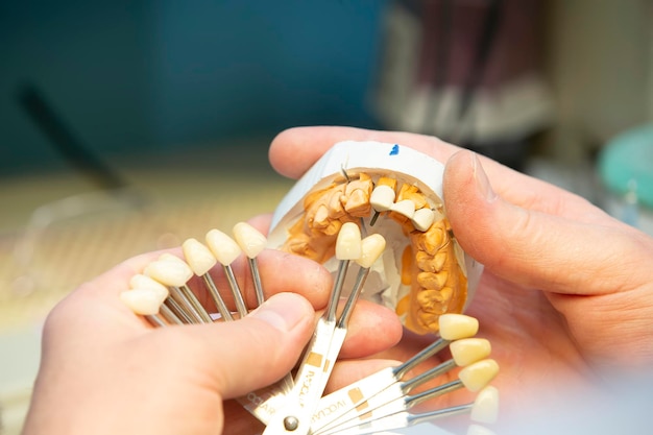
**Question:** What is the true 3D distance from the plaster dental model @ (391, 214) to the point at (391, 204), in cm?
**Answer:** 1.1 cm.

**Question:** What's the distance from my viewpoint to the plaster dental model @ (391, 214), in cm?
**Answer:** 36.6 cm.

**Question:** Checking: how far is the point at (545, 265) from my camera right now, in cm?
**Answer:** 36.5 cm.

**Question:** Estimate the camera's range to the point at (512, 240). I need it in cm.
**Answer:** 36.2 cm.

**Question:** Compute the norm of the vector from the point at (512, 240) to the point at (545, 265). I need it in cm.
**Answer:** 1.4 cm.

